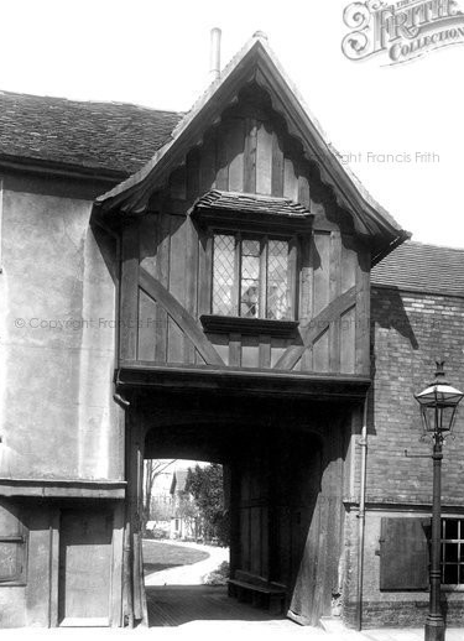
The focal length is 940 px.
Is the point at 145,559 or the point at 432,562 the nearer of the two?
the point at 432,562

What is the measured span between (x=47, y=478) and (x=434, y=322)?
7104 mm

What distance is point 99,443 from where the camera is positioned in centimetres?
1487

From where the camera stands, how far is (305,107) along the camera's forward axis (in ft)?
50.4

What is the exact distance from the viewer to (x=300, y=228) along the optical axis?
15328 mm

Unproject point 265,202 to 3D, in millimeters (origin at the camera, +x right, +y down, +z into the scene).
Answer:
(541, -1912, 15234)

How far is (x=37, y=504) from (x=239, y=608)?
6.21 metres

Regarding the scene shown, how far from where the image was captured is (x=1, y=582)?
1422 cm

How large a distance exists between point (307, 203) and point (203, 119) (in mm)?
2227

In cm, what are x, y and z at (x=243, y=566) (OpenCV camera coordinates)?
(24, 535, 2048)

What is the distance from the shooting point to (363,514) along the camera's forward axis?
15.3m

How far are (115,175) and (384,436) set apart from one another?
619cm

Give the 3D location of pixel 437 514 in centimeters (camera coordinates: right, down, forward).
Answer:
(297, 280, 1359)

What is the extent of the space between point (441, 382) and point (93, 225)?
6016 millimetres

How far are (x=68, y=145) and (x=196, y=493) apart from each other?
25336 millimetres

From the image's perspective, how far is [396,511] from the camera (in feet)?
51.2

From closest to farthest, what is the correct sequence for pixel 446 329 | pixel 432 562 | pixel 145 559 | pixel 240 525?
1. pixel 432 562
2. pixel 446 329
3. pixel 240 525
4. pixel 145 559

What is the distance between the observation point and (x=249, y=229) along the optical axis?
1511 centimetres

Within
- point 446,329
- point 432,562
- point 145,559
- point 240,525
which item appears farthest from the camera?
point 145,559

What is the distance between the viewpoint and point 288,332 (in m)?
15.1

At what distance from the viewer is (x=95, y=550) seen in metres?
14.7

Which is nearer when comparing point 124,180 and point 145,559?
point 124,180
